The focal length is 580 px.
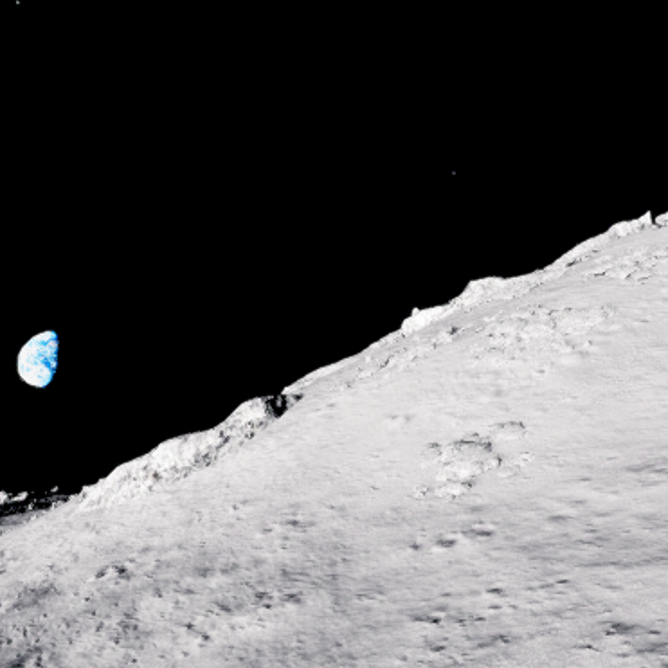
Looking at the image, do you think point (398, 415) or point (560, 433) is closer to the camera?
point (560, 433)

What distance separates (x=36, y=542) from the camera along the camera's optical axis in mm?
38649

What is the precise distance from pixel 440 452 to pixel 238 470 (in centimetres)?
1420

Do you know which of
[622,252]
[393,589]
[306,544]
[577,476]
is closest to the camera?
[393,589]

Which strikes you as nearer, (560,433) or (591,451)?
(591,451)

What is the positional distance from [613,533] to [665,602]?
3416 mm

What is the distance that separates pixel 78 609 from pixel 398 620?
14.0 metres

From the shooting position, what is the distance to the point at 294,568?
19882 mm

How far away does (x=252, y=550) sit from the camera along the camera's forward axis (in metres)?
22.6

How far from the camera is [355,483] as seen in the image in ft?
82.5

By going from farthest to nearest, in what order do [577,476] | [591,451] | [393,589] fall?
[591,451], [577,476], [393,589]

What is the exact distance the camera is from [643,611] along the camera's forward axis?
430 inches

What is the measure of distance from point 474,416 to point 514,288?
19.6 m

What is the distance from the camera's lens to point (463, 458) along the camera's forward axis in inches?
880

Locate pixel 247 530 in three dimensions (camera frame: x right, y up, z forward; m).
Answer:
(-3.38, -7.82, 24.88)

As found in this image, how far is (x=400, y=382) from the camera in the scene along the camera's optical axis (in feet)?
115

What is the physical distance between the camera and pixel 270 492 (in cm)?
2827

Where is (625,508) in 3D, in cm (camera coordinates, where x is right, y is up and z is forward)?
(771, -454, 1525)

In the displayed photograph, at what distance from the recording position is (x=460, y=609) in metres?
13.7

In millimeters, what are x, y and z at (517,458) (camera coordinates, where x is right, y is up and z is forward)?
(6705, -4414, 21045)

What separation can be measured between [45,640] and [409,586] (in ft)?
42.1

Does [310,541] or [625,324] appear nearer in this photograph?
[310,541]

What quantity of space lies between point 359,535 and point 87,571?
1380 cm
